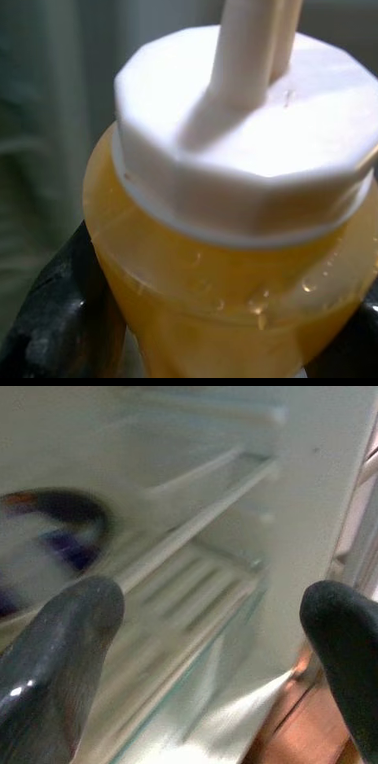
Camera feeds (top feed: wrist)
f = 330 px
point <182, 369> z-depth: 65 mm
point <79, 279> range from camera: 60 mm
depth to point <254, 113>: 55 mm
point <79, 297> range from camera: 58 mm
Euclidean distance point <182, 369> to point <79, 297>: 26 mm
